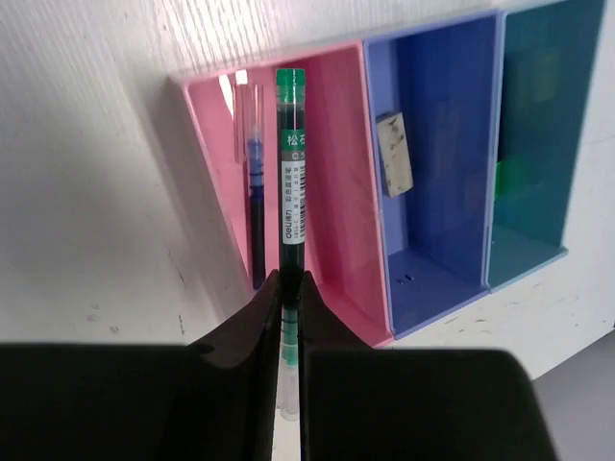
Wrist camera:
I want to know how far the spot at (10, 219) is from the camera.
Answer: 18.8 centimeters
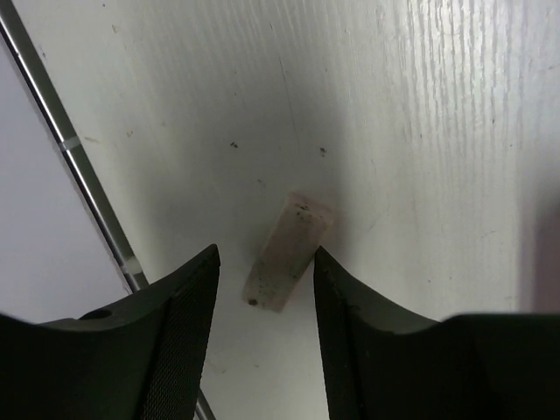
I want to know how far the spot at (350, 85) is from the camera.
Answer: 11.8 centimeters
